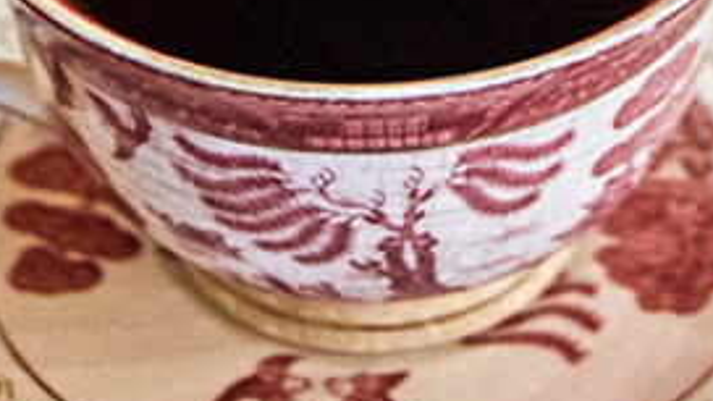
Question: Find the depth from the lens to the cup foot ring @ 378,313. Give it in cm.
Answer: 40.9 cm

